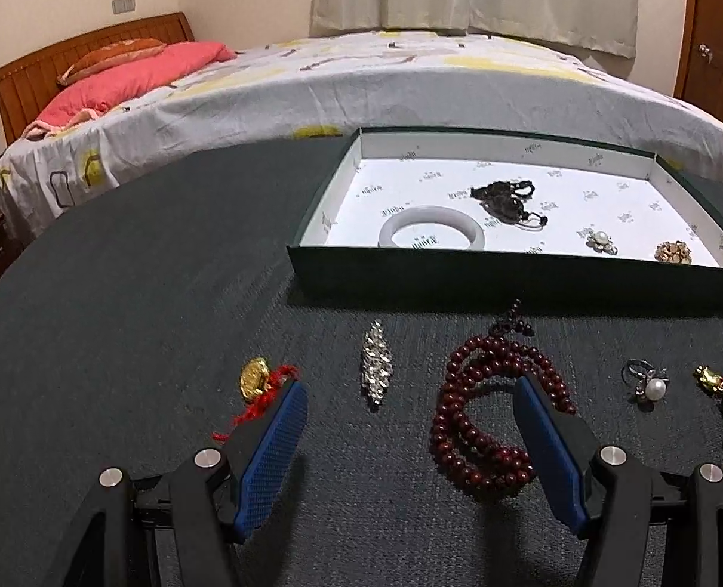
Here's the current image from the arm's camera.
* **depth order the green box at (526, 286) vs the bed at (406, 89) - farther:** the bed
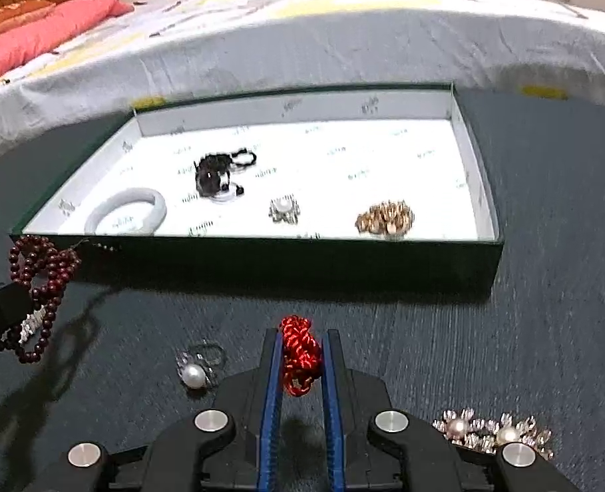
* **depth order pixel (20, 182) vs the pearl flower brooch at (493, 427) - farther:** pixel (20, 182)
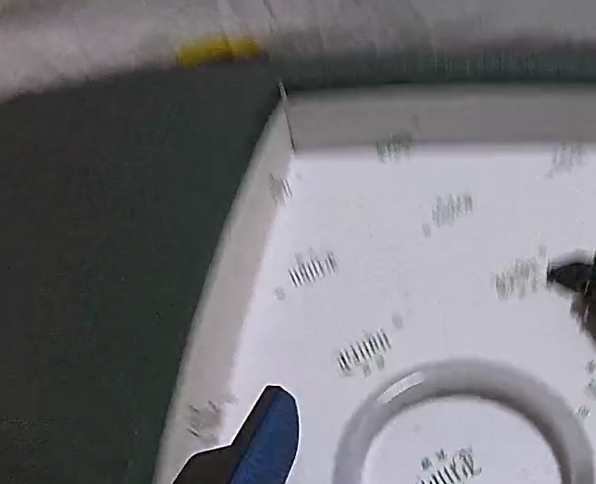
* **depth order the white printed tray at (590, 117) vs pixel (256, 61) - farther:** pixel (256, 61)
